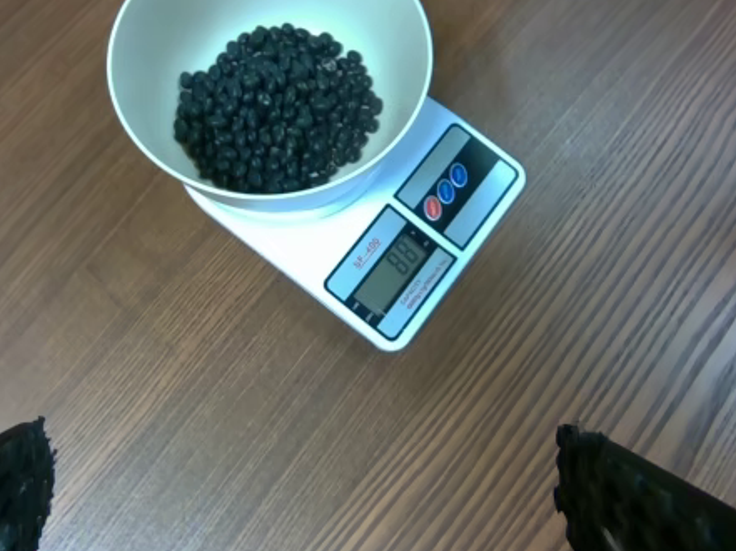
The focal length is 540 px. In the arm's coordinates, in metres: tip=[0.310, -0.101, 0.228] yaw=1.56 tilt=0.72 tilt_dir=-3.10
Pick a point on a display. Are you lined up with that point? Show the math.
Display: pixel (401, 262)
Going straight down, the gripper lands at: (333, 424)
Gap right in the picture ≈ 0.042 m
Gap up in the picture ≈ 0.096 m
Picture right, in the arm's axes = (cos(yaw), sin(yaw)) = (cos(1.56), sin(1.56)) = (0.011, 1.000)
Picture up, in the arm's axes = (-sin(yaw), cos(yaw)) = (-1.000, 0.011)
Move = gap right × picture right + gap up × picture up = 0.042 × (0.011, 1.000) + 0.096 × (-1.000, 0.011) = (-0.096, 0.043) m
Goal = tip + move = (0.310, -0.101) + (-0.096, 0.043) = (0.214, -0.058) m
Length of the move = √((-0.096)² + 0.043²) = 0.105 m
Lined up (within 0.02 m)? 0.105 ≥ 0.02, so no
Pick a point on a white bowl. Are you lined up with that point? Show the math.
White bowl: pixel (197, 2)
Going straight down, the gripper lands at: (333, 424)
Gap right in the picture ≈ -0.080 m
Gap up in the picture ≈ 0.244 m
Picture right, in the arm's axes = (cos(yaw), sin(yaw)) = (cos(1.56), sin(1.56)) = (0.011, 1.000)
Picture up, in the arm's axes = (-sin(yaw), cos(yaw)) = (-1.000, 0.011)
Move = gap right × picture right + gap up × picture up = -0.080 × (0.011, 1.000) + 0.244 × (-1.000, 0.011) = (-0.245, -0.077) m
Goal = tip + move = (0.310, -0.101) + (-0.245, -0.077) = (0.065, -0.178) m
Length of the move = √((-0.245)² + (-0.077)²) = 0.257 m
Lined up (within 0.02 m)? 0.257 ≥ 0.02, so no
